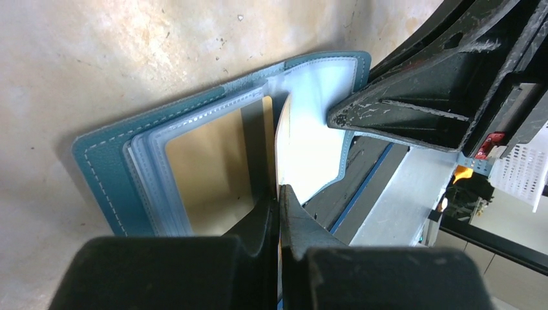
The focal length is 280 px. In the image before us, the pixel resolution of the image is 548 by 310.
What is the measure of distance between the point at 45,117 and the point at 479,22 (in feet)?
0.56

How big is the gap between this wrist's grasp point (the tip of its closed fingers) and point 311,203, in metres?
0.07

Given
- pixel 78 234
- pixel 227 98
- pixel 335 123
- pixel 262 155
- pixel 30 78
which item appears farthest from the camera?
pixel 335 123

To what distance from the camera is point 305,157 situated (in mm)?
180

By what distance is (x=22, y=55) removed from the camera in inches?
2.81

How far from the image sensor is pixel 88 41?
81 millimetres

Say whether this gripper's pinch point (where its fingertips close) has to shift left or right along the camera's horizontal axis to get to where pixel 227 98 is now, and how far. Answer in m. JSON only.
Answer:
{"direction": "left", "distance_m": 0.022}

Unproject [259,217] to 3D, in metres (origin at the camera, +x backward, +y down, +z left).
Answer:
(-0.096, 0.022, 0.007)

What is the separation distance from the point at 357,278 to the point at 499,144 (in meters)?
0.16

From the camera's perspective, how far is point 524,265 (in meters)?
3.39

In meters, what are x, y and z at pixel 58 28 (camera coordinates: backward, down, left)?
(-0.075, -0.034, 0.060)

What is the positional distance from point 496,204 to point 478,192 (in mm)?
616

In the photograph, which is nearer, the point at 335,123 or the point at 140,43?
the point at 140,43

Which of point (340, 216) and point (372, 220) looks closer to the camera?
point (340, 216)

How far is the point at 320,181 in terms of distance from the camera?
0.20m

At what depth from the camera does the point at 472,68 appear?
0.481ft

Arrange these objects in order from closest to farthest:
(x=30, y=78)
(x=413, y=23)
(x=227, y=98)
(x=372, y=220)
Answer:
(x=30, y=78) → (x=227, y=98) → (x=413, y=23) → (x=372, y=220)

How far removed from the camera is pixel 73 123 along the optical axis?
8.5cm

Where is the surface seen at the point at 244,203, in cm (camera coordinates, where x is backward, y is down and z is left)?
(-15.0, 2.6, 1.8)

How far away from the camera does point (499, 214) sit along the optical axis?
5.13 metres

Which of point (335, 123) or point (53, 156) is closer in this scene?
point (53, 156)

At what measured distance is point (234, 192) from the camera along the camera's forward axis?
141 mm

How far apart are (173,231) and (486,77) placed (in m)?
0.17

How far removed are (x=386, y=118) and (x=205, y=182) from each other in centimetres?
11.6

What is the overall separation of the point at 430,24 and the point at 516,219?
631.4 centimetres

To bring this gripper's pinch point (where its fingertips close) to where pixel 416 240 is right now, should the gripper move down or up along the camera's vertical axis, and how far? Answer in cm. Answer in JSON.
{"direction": "down", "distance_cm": 19.2}

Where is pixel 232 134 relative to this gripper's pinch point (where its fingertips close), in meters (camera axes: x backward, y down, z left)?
(0.021, -0.029, 0.021)
